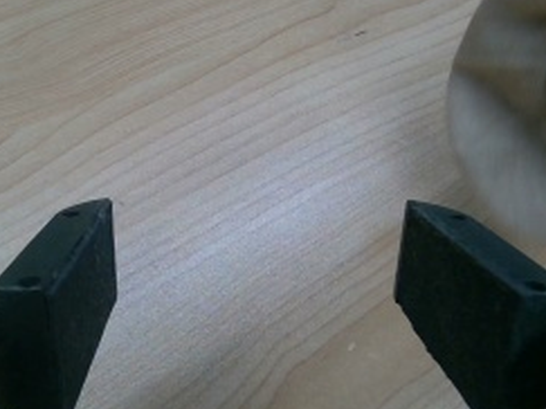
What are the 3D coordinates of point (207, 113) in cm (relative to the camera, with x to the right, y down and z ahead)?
(-2.6, -3.5, 18.7)

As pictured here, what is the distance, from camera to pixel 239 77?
0.657 feet

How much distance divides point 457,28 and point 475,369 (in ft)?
0.660

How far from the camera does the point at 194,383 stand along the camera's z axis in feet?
0.434

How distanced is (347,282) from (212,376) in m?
0.052

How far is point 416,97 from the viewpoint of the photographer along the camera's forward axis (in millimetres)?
210

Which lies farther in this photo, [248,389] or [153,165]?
[153,165]

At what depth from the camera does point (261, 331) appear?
5.68 inches

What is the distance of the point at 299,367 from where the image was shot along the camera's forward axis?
141 mm

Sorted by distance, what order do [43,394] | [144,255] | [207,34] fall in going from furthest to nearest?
[207,34] → [144,255] → [43,394]

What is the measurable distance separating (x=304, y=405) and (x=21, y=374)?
0.287 feet

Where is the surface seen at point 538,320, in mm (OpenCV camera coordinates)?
(36, 16, 72)

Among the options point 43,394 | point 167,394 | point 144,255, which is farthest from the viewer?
point 144,255

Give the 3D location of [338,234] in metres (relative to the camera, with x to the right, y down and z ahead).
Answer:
(0.021, 0.010, 0.167)

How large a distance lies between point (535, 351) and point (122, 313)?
0.344ft

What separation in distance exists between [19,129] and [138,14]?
79 millimetres

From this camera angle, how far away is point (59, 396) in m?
0.068

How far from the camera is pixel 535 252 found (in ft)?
0.579

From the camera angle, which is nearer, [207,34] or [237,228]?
[237,228]

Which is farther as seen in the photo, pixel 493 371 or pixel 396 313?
pixel 396 313

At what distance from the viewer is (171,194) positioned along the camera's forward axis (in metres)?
0.164

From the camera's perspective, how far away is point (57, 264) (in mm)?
71

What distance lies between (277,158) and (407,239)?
0.280ft
